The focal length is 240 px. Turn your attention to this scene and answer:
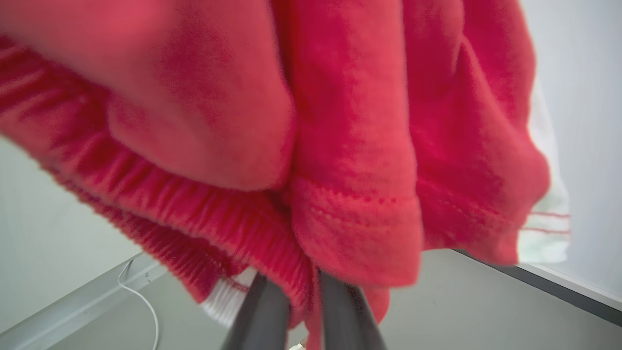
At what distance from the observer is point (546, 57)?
39.1 cm

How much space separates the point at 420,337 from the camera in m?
0.505

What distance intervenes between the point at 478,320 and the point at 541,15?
603 mm

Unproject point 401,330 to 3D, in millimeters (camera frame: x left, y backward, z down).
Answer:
(-208, -523, 305)

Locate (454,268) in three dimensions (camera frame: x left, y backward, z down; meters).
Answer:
(-0.390, -0.624, 0.197)

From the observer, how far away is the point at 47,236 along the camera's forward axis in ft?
1.326

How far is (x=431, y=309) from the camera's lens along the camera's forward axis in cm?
54.8

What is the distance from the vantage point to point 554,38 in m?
0.373

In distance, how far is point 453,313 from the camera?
1.744ft

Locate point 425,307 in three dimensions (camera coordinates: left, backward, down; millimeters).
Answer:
(-278, -552, 269)

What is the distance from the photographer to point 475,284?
57.7cm

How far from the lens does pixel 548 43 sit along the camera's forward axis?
38.1cm

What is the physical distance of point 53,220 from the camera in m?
0.401
